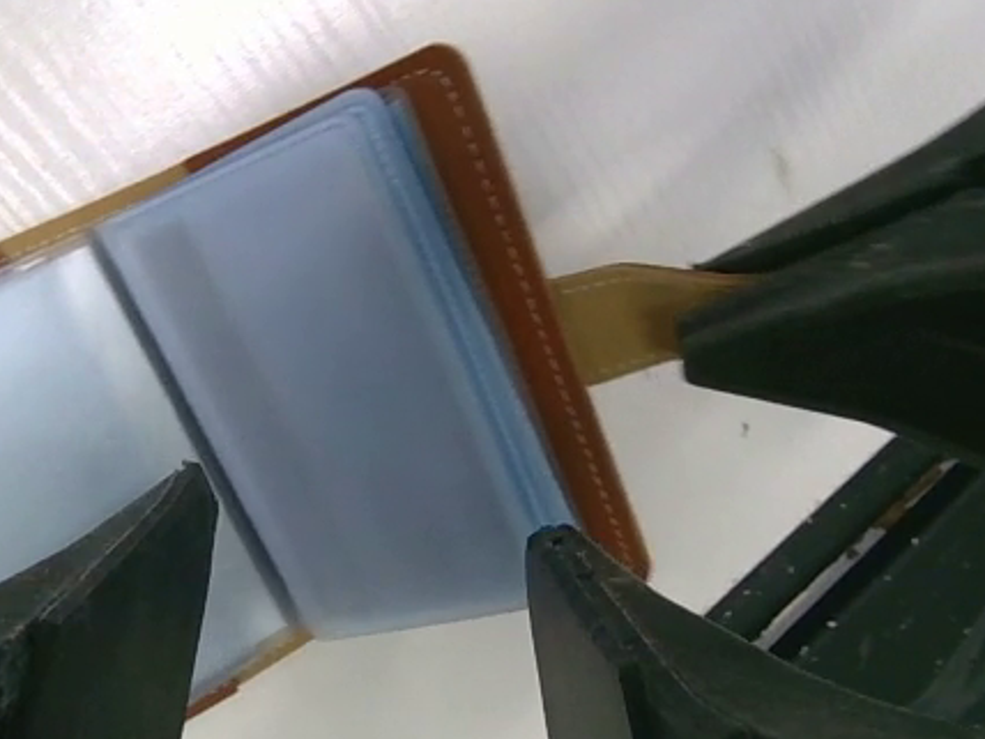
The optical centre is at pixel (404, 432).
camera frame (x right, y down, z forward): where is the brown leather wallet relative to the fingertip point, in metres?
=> 0.011, -0.072, -0.013
